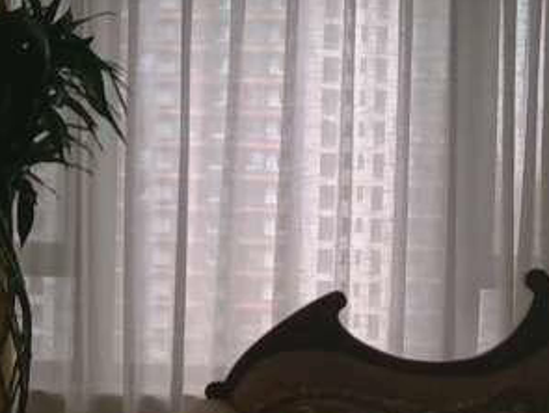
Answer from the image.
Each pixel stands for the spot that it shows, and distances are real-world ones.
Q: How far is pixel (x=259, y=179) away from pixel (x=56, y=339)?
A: 0.9 metres
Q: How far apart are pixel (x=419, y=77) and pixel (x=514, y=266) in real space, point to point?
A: 0.7 metres
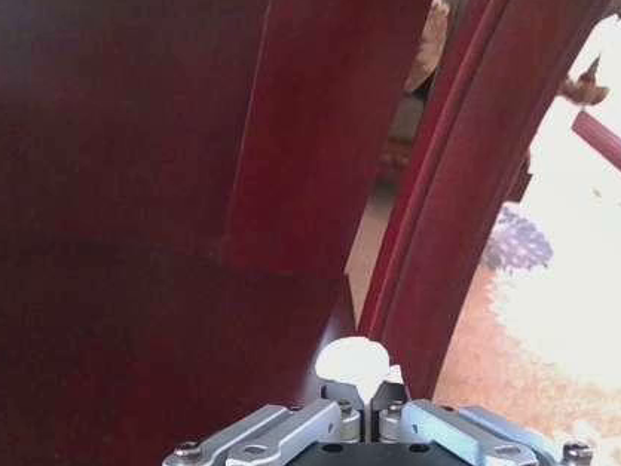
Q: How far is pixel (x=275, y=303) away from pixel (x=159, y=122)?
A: 0.3 metres
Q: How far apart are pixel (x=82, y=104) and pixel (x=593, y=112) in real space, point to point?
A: 2.0 metres
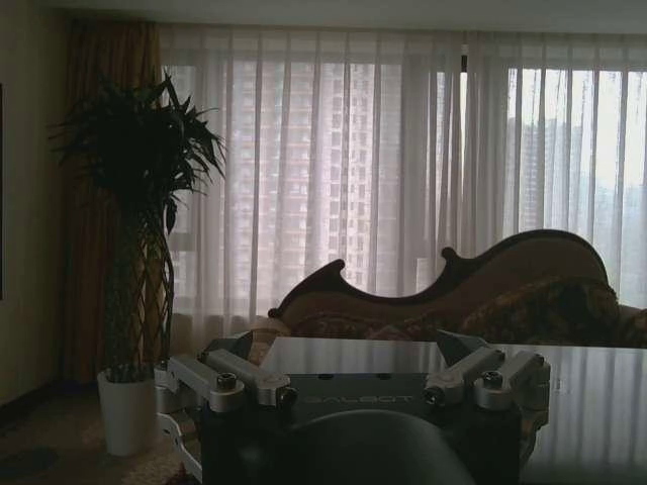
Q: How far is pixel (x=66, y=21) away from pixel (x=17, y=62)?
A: 0.5 metres
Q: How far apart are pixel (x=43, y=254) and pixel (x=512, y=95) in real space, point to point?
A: 3.0 metres
